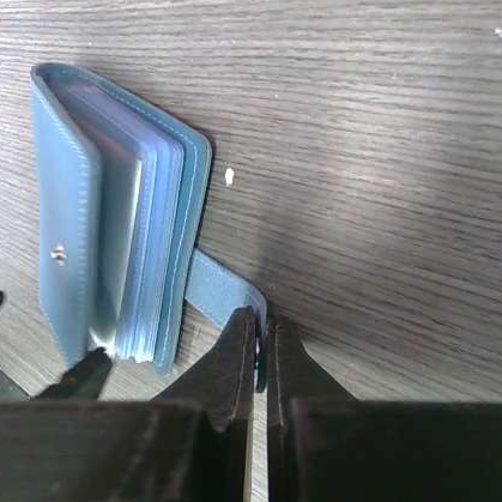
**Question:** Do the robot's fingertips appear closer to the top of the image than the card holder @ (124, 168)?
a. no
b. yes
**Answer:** a

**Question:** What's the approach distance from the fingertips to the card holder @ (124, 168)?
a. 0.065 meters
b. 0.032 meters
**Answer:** b

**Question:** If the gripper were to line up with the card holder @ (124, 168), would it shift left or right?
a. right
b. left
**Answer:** b

